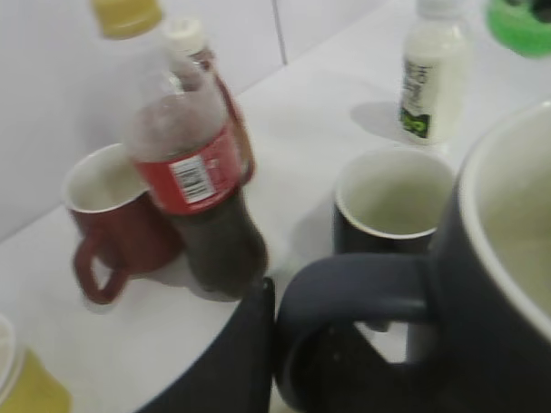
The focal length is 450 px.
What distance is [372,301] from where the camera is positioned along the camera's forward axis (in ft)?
0.272

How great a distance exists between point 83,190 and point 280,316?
31.0cm

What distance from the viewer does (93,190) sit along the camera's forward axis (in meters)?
0.367

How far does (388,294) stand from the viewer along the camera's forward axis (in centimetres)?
8.3

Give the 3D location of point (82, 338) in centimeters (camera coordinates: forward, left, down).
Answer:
(35.2, 14.9, 10.1)

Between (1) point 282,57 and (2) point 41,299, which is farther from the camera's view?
(1) point 282,57

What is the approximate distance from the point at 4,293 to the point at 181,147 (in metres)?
0.265

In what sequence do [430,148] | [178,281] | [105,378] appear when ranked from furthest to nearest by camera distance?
[430,148] > [178,281] > [105,378]

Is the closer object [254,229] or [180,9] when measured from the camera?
[254,229]

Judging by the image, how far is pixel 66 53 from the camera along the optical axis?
0.394 meters

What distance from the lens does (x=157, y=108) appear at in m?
0.230

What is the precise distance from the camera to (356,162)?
1.048 ft

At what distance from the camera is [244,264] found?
1.064 feet

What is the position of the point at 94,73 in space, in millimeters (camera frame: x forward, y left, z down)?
(419, 169, -125)

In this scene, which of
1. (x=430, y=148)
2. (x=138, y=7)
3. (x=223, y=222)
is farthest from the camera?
(x=430, y=148)

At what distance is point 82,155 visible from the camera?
1.488 ft

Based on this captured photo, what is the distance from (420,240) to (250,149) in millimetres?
224

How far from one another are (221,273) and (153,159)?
0.113 metres

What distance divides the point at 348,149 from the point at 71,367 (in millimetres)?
309

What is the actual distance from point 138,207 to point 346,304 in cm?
27.2

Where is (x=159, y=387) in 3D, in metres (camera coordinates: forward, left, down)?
(0.315, 0.080, 0.125)

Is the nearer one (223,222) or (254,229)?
(223,222)

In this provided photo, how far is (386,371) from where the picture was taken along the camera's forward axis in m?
0.077
